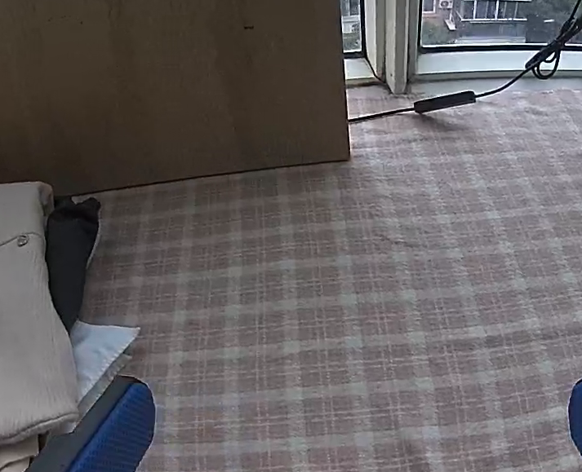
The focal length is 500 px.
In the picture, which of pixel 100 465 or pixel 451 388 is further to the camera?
pixel 451 388

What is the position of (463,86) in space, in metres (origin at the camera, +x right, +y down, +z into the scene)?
(0.209, -0.186, 0.577)

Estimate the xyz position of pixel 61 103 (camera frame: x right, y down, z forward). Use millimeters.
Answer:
(-240, -133, 470)

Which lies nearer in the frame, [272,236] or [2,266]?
[2,266]

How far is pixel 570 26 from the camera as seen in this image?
1.476 ft

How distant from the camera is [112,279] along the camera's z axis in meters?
0.458

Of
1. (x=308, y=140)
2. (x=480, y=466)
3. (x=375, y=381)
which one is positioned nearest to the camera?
(x=480, y=466)

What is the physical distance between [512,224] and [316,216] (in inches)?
7.27

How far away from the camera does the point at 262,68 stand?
453mm

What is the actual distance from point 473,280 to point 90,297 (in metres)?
0.348

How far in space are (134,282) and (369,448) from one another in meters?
0.257

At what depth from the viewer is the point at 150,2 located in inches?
16.17

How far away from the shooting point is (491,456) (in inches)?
12.22

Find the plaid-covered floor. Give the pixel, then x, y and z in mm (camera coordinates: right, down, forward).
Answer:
(370, 332), at (62, 76, 390)

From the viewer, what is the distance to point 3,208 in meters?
0.413

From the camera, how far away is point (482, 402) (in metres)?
0.338

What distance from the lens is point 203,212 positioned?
0.497m

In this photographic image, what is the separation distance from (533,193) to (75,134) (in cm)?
47.5
